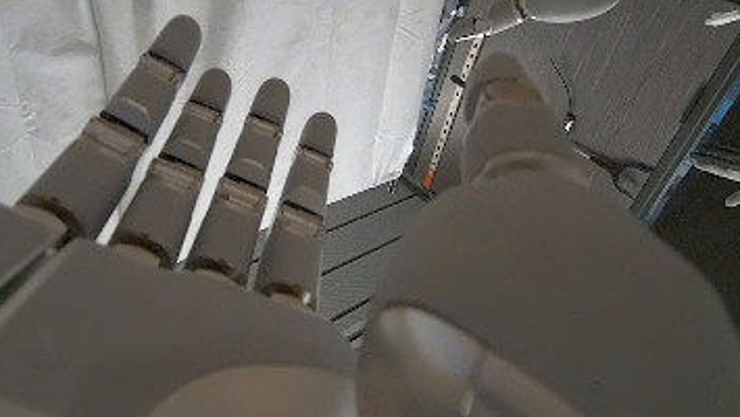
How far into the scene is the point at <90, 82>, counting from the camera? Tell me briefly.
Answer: It's 0.619 m away.
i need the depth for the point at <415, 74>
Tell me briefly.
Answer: Close to 1.180 m.
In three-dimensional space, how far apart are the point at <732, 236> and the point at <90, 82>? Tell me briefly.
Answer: I get 2.275 m.
